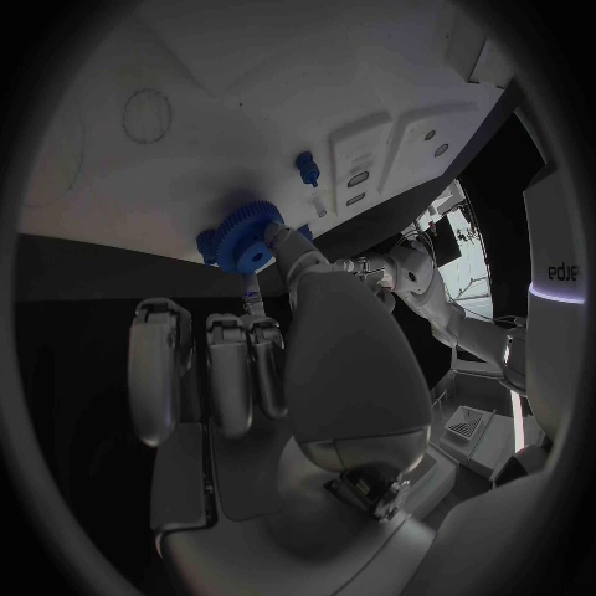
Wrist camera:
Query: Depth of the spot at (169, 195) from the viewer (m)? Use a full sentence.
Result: The depth of the spot at (169, 195) is 0.081m.
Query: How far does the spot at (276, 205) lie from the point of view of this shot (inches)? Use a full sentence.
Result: The spot at (276, 205) is at a depth of 5.9in.
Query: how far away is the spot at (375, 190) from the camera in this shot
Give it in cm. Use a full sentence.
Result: The spot at (375, 190) has a depth from the camera of 18.1cm.
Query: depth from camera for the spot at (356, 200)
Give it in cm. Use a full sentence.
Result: Seen from the camera, the spot at (356, 200) lies at a depth of 18.7cm.
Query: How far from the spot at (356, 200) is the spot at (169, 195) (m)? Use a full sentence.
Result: The distance from the spot at (169, 195) to the spot at (356, 200) is 0.194m.
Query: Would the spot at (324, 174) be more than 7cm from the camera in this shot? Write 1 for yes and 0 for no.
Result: 1
